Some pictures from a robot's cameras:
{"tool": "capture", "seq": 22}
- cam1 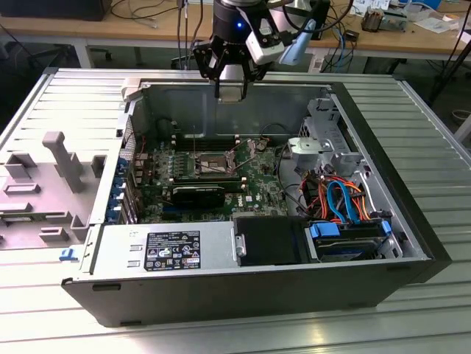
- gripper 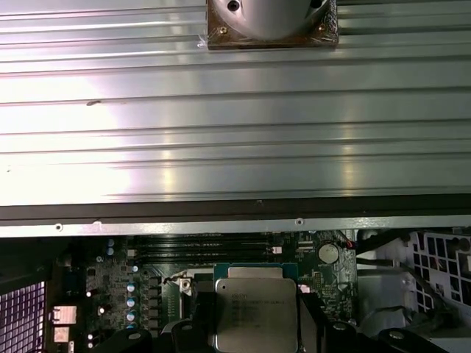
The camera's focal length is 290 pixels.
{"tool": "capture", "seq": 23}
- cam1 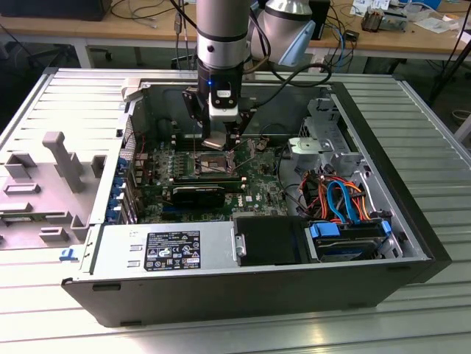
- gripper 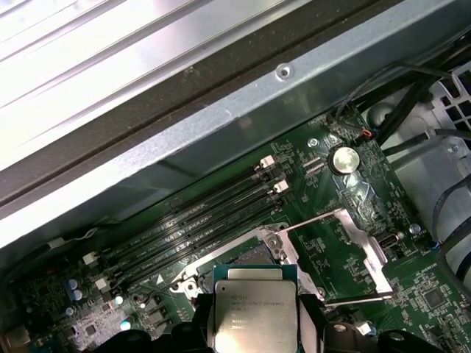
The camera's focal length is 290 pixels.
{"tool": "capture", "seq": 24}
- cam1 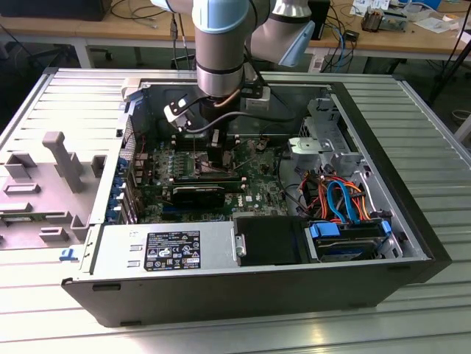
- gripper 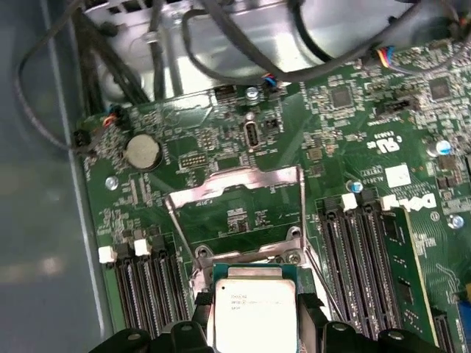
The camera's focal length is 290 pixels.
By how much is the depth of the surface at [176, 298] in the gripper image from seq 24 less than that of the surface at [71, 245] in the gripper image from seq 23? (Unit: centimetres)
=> 4.8 centimetres
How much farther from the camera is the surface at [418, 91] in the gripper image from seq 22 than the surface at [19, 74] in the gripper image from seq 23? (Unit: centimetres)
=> 9.1 centimetres
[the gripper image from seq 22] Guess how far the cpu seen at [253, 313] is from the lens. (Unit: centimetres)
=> Approx. 15.1 centimetres
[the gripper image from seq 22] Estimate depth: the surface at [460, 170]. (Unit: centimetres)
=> Approx. 33.7 centimetres
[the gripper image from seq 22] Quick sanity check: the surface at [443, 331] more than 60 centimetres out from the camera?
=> No
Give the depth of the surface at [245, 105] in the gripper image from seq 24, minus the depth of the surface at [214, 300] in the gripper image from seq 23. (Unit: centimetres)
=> 2.6 centimetres
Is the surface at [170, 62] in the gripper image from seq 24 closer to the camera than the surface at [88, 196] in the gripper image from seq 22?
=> Yes
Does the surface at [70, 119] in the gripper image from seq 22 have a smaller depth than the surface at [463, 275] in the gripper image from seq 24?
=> No
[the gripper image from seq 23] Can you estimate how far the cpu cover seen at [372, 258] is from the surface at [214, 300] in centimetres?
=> Approx. 9.6 centimetres
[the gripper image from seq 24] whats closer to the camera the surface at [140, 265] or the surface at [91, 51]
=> The surface at [140, 265]
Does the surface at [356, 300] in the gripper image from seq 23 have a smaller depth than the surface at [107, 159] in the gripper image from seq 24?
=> No
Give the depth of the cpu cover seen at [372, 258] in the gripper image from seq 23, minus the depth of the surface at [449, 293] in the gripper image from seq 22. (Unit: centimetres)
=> -8.7 centimetres
